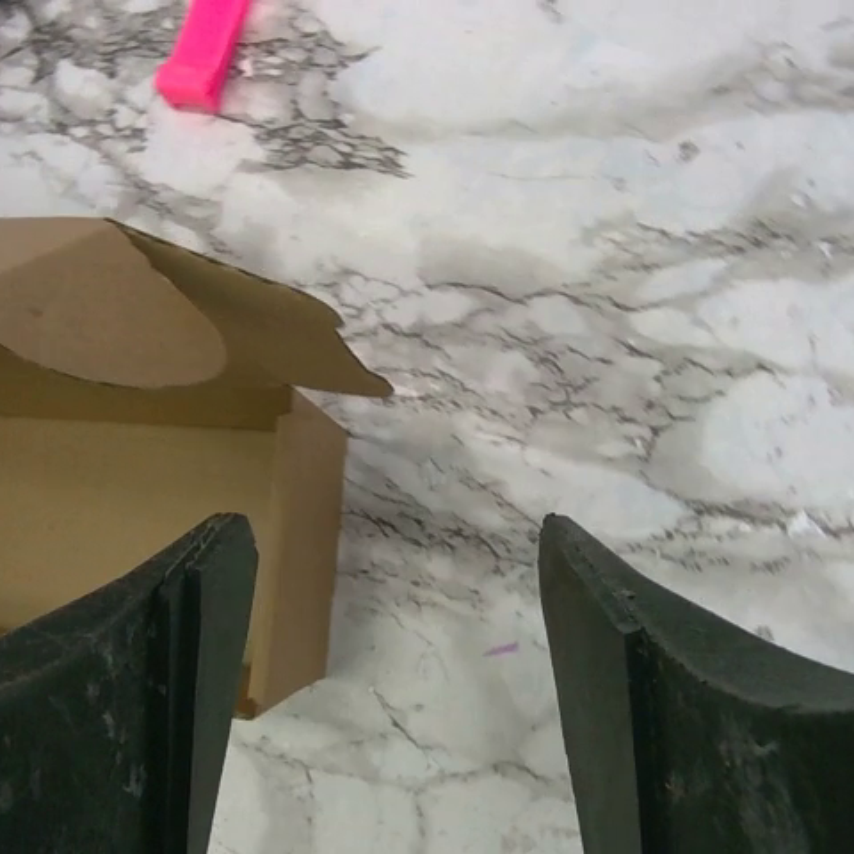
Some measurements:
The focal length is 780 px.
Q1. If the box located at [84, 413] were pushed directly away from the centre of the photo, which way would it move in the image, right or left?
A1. Left

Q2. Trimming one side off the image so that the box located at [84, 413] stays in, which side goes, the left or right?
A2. Right

